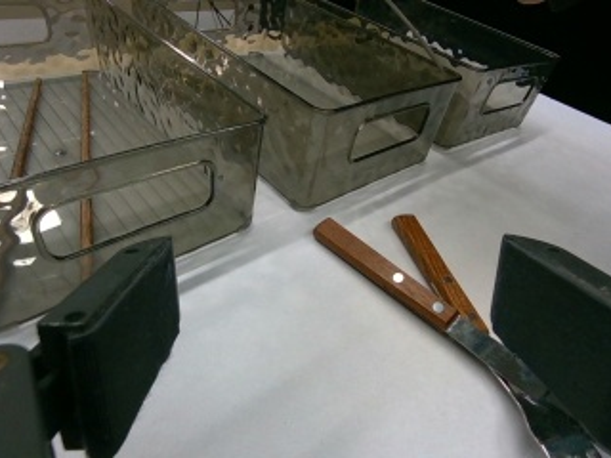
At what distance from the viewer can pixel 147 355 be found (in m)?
0.081

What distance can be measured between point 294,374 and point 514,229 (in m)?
0.211

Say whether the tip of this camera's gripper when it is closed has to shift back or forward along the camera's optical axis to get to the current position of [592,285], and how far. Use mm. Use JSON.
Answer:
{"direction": "back", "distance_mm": 40}

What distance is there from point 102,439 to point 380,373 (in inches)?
6.13

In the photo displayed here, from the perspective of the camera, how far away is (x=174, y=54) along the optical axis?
10.56 inches

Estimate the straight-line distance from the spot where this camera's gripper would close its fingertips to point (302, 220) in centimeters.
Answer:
16.7

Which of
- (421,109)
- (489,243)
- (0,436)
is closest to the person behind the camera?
(0,436)

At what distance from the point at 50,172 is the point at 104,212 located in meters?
0.095

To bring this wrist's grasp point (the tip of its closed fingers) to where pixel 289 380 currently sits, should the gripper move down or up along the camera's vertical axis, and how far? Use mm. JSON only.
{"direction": "down", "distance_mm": 62}

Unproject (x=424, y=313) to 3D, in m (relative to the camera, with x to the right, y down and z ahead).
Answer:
(0.064, 0.046, 0.224)

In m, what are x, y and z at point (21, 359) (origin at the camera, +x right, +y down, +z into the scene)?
(-0.041, 0.019, 0.060)

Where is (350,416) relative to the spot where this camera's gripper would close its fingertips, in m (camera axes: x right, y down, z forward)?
(0.011, 0.075, 0.069)

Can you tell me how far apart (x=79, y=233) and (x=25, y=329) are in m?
0.063

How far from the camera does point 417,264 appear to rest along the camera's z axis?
26.1cm

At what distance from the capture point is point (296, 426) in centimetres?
17.5

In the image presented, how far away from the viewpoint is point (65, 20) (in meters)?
0.352

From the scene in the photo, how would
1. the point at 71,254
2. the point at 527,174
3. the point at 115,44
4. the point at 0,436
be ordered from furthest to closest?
the point at 527,174 > the point at 115,44 > the point at 71,254 > the point at 0,436

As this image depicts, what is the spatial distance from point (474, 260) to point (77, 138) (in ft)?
0.972

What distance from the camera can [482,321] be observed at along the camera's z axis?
22.5cm

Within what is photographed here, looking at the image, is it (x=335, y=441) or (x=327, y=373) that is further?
(x=327, y=373)

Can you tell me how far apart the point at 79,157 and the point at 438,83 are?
261mm

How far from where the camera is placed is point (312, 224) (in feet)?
0.910

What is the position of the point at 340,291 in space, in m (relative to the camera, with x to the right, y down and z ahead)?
(0.020, 0.035, 0.237)

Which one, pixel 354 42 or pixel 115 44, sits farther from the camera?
pixel 354 42

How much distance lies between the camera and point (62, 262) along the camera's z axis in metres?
0.183

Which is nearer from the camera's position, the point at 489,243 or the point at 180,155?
the point at 180,155

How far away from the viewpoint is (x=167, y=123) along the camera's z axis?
1.021ft
